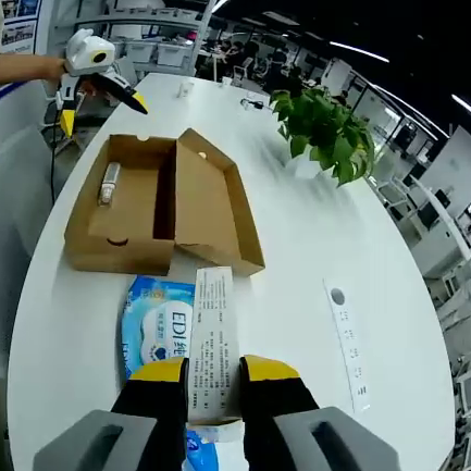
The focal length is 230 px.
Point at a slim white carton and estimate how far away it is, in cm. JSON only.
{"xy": [213, 339], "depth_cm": 12.4}
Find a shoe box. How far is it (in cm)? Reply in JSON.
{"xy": [150, 201], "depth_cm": 44.2}
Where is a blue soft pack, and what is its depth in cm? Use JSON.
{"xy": [155, 332], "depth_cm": 26.2}
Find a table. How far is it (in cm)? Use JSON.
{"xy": [300, 261], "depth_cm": 46.5}
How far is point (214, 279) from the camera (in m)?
0.168
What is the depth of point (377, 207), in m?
0.797
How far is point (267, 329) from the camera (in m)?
0.355
